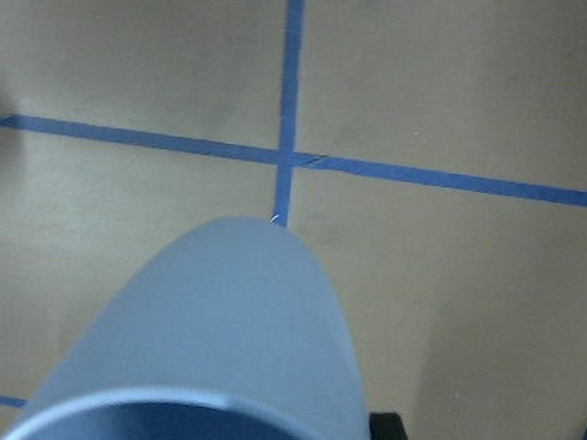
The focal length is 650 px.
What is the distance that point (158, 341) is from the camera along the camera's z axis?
125mm

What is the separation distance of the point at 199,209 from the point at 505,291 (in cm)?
20.5

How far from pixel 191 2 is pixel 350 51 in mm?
93

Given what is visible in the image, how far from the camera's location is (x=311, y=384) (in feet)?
0.424

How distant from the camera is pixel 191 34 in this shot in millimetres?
373

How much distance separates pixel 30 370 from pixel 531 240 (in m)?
0.378

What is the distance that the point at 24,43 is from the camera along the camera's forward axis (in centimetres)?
39.0

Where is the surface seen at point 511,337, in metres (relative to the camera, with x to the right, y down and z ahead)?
(0.146, 0.079, 0.432)

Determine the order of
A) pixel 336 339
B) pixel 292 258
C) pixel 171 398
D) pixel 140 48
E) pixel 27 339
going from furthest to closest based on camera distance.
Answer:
pixel 27 339 > pixel 140 48 > pixel 292 258 > pixel 336 339 > pixel 171 398

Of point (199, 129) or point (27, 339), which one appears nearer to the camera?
point (199, 129)

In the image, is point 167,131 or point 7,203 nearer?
point 167,131

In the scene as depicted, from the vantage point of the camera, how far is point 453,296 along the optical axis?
0.425m

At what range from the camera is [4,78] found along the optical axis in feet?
1.320

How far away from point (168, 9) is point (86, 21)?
50 mm

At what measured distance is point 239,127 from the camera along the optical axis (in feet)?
1.293

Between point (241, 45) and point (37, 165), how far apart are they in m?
0.159

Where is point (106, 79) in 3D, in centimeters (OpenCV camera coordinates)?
(-11.1, -8.4, 39.3)

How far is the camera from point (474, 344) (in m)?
0.439

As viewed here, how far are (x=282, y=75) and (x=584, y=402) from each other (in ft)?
1.001

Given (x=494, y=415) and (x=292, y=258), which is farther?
(x=494, y=415)

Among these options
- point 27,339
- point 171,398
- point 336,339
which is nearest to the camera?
point 171,398

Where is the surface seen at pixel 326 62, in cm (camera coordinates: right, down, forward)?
(1.9, -8.9, 36.9)

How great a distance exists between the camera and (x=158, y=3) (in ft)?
1.206
